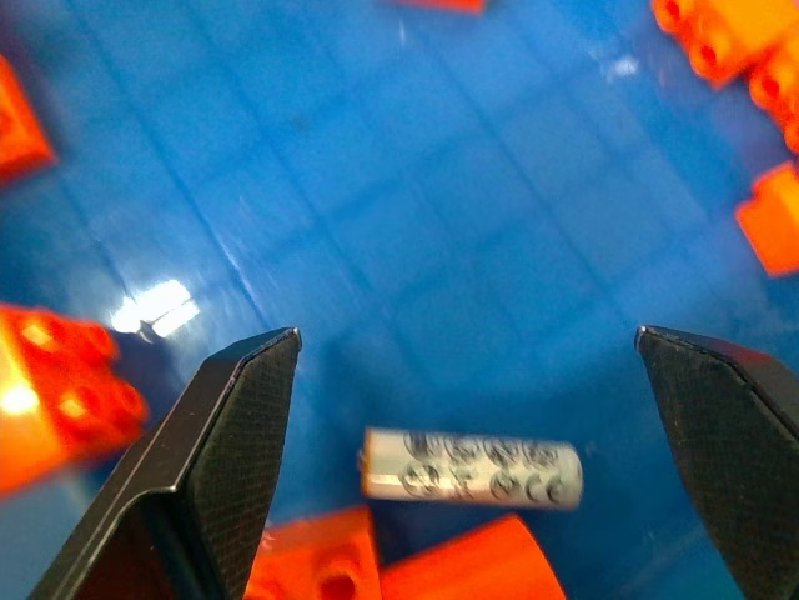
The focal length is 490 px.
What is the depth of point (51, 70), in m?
0.134
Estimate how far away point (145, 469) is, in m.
0.060
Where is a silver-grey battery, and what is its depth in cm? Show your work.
Position in the image: (473, 465)
Opposite edges: (362, 463), (582, 478)
Size in the image = sqrt((582 - 362)**2 + (478 - 463)**2) = 221 px
Real size ~ 4.9 cm
Depth = focal length * real size / size in the image = 490 * 4.9 / 221 = 10.9 cm
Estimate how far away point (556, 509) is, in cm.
11.9
